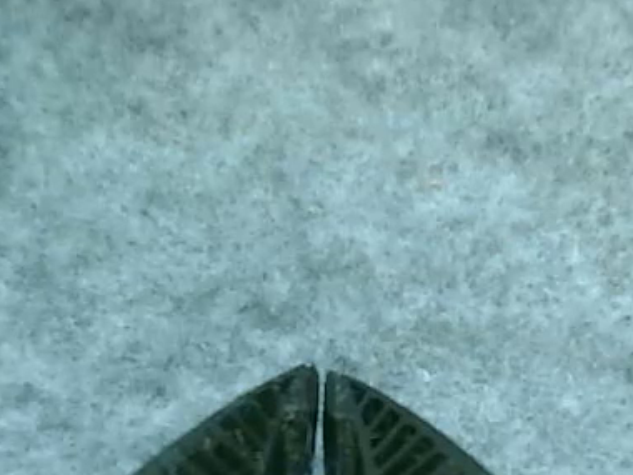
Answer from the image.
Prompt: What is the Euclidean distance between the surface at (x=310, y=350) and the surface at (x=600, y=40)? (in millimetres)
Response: 82 mm.

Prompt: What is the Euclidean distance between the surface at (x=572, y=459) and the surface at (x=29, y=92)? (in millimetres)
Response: 120 mm.

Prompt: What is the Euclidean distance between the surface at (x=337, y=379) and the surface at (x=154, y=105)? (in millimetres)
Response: 61 mm.

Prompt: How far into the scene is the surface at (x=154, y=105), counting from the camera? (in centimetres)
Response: 14.4 cm.

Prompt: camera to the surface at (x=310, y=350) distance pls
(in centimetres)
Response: 13.6 cm.

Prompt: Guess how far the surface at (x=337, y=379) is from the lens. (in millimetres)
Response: 129 mm.

